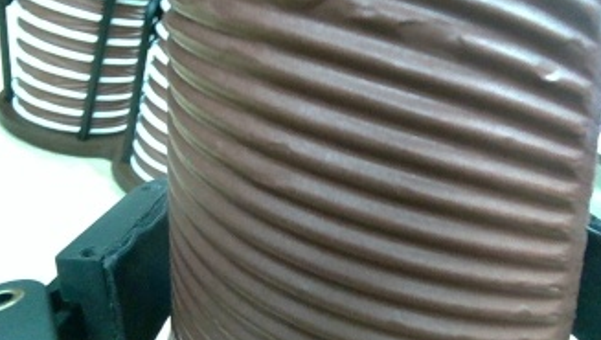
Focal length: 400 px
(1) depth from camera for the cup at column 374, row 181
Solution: about 4.5 cm
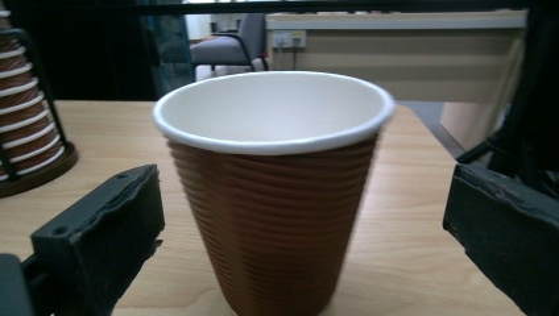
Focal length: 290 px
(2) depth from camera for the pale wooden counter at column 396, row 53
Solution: about 142.3 cm
